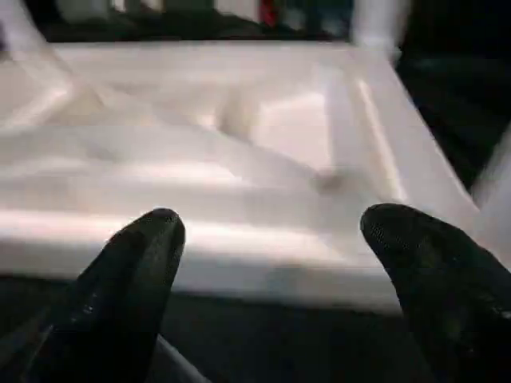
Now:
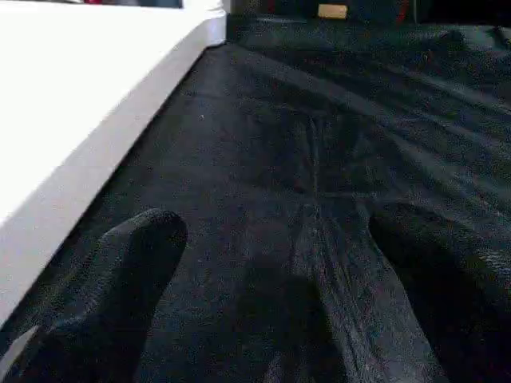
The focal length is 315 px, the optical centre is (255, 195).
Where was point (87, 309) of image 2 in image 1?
on the gripper
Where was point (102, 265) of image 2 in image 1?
on the gripper
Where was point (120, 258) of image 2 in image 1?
on the gripper
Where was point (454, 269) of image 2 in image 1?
on the gripper
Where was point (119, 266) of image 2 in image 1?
on the gripper
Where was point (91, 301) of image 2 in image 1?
on the gripper
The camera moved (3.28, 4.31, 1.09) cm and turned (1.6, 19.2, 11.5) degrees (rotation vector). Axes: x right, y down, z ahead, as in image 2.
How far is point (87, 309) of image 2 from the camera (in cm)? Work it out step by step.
Match in image 1: it moves with the camera, so can't triangulate
Estimated depth ~ 6.2 cm
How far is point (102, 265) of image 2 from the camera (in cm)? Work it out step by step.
Match in image 1: it moves with the camera, so can't triangulate
Estimated depth ~ 7.1 cm
